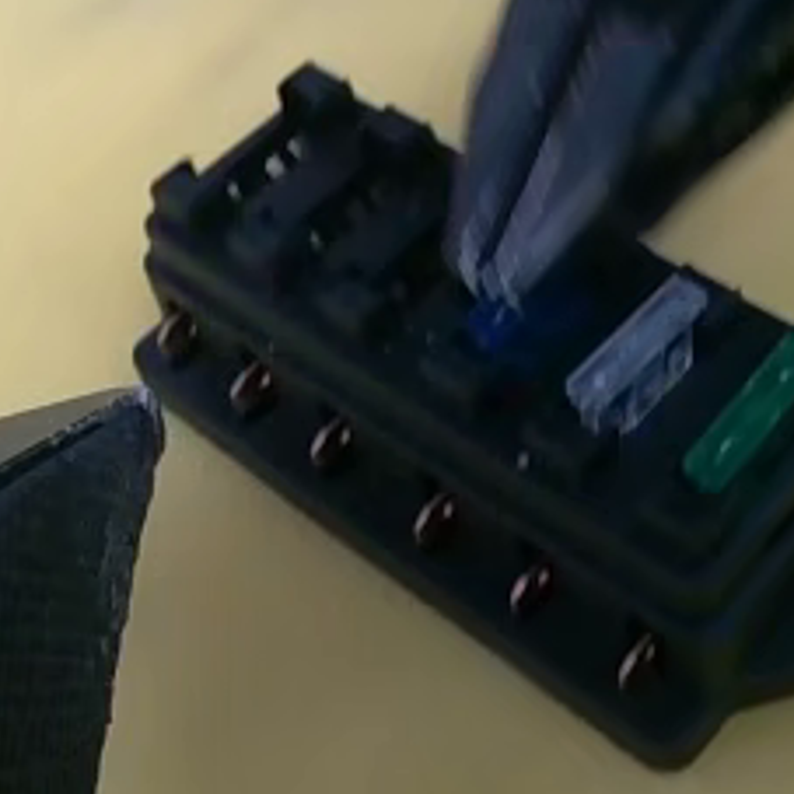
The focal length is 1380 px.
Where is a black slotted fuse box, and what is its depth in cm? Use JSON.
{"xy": [631, 480], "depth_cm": 14.8}
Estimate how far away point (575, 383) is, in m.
0.149
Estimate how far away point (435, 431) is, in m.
0.159
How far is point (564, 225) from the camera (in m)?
0.148
